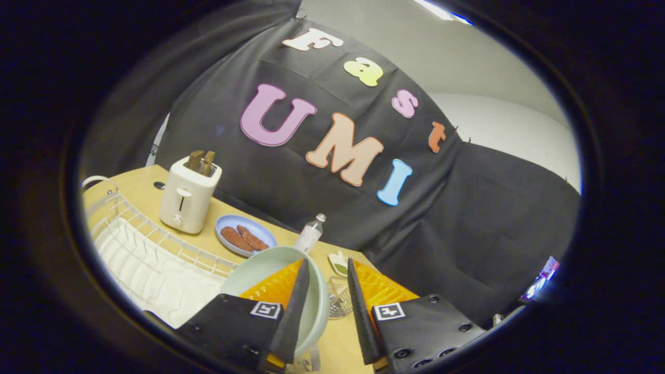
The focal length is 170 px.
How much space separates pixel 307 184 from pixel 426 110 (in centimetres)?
112.8

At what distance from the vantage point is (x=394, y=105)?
0.92 m

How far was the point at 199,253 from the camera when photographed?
23.5 centimetres

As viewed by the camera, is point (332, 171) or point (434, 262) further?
point (434, 262)

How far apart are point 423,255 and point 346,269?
72.8cm

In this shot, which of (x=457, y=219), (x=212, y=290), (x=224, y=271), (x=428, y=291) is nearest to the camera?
(x=212, y=290)

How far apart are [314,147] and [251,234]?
52.5cm

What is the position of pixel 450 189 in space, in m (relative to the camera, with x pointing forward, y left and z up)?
(1.164, -0.940, 0.035)

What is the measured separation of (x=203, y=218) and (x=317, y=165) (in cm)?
57.6

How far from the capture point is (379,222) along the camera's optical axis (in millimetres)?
987

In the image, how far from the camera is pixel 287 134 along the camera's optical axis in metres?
0.72

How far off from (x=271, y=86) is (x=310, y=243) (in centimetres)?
81.7

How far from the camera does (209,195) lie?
33.9 centimetres

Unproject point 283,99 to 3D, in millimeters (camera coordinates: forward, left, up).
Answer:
(668, 243, 510)

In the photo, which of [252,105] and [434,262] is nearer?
[252,105]

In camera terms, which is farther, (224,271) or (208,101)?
(208,101)

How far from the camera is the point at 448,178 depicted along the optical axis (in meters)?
1.22

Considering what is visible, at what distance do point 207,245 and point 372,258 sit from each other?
0.98 meters

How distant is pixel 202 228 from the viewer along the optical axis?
36.9 cm

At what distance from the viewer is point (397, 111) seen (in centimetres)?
91.9

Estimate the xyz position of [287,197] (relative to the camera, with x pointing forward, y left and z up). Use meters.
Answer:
(0.797, 0.231, -0.020)

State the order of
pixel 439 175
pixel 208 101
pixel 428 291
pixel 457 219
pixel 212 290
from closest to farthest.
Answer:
pixel 212 290 → pixel 208 101 → pixel 428 291 → pixel 457 219 → pixel 439 175

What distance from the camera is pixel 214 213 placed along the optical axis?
1.637ft
